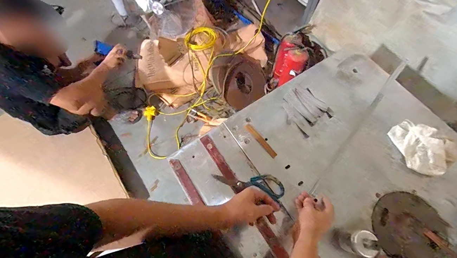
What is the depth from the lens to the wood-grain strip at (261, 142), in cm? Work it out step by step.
Edge pixels: (246, 124), (275, 156)
Real size parallel to the image plane ≈ 14.2 cm
Size in pixels = √((275 - 246)² + (156 - 124)²) = 43 px
Focal length ≈ 220 px
Distance from the camera = focal length · real size / size in pixels = 220 · 14.2 / 43 = 72.7 cm
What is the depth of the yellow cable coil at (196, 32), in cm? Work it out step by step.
Edge pixels: (184, 38), (216, 38)
Real size parallel to the image plane ≈ 23.8 cm
Size in pixels = 216 - 184 = 32 px
Distance from the camera = focal length · real size / size in pixels = 220 · 23.8 / 32 = 163.6 cm
